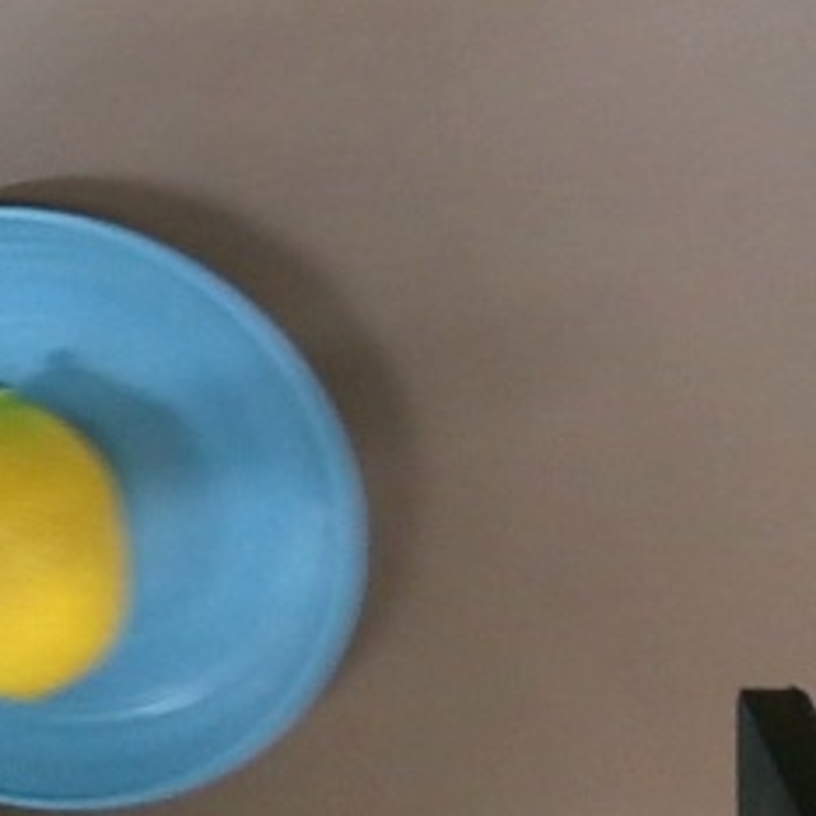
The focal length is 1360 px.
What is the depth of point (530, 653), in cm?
43.2
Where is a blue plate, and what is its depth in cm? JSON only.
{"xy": [117, 334], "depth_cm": 40.2}
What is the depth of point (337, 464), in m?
0.399
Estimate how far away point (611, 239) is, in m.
0.397
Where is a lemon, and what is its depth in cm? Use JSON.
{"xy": [8, 520], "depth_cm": 36.3}
